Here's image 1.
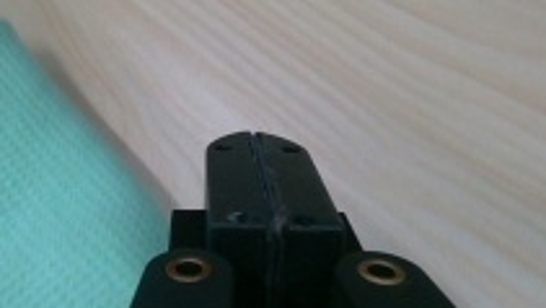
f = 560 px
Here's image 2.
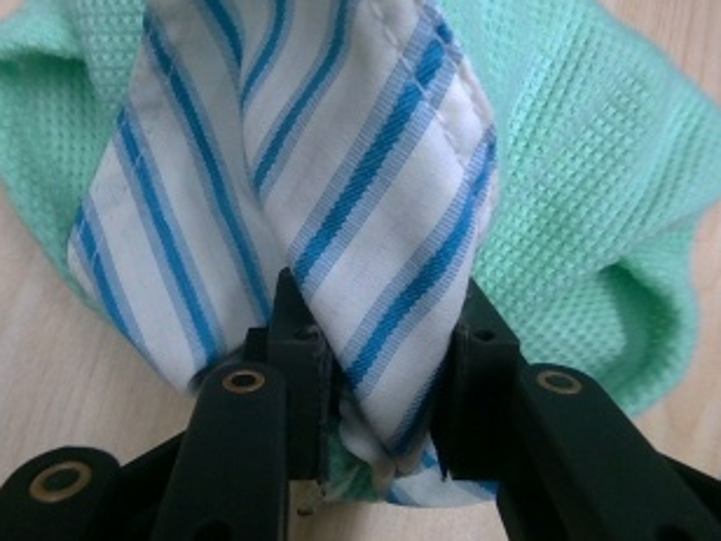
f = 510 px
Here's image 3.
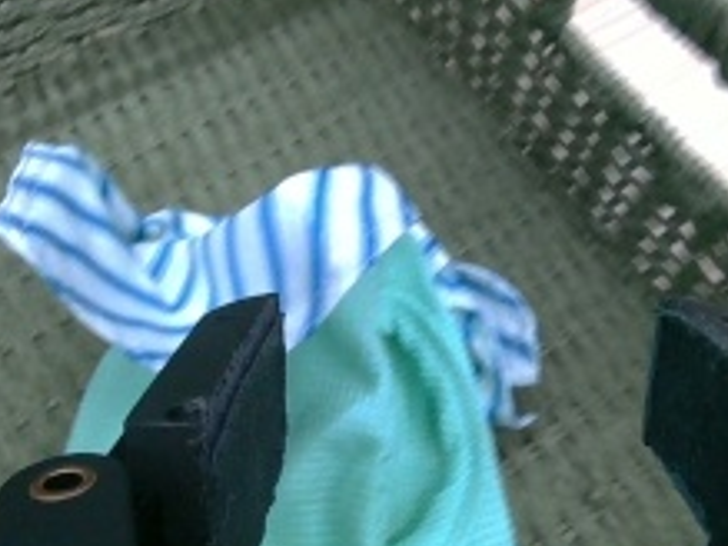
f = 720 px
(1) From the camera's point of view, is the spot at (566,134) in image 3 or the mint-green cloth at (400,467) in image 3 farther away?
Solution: The spot at (566,134) in image 3.
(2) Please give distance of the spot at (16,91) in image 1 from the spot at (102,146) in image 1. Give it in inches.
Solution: About 1.4 inches.
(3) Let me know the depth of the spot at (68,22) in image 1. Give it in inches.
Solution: About 7.9 inches.
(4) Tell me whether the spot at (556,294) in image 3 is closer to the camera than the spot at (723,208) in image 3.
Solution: No.
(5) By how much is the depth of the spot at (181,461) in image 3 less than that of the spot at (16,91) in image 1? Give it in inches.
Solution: 3.9 inches.
